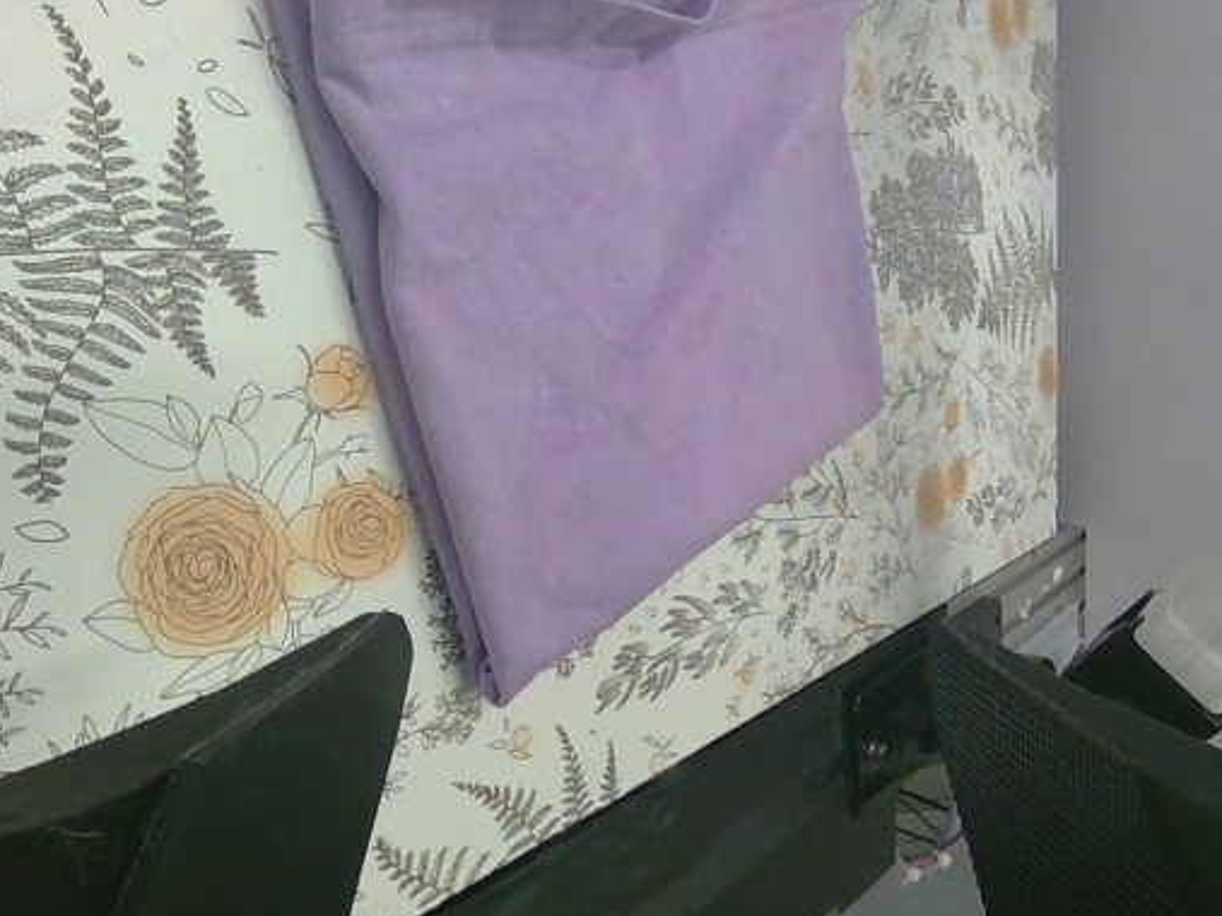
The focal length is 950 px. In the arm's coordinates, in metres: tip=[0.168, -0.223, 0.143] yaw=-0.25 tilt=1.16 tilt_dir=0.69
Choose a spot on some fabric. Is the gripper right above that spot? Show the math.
Fabric: at (582, 162)
Where the gripper would land: (237, 585)
Error right in the picture ≈ 0.101 m
Error up in the picture ≈ 0.123 m
Picture right, in the arm's axes = (cos(yaw), sin(yaw)) = (cos(-0.25), sin(-0.25)) = (0.969, -0.247)
Picture up, in the arm's axes = (-sin(yaw), cos(yaw)) = (0.247, 0.969)
Move = error right × picture right + error up × picture up = 0.101 × (0.969, -0.247) + 0.123 × (0.247, 0.969) = (0.128, 0.094) m
New position = tip + move = (0.168, -0.223) + (0.128, 0.094) = (0.296, -0.129) m
Distance to move = √(0.128² + 0.094²) = 0.159 m
Lined up (within 0.02 m)? 0.159 ≥ 0.02, so no
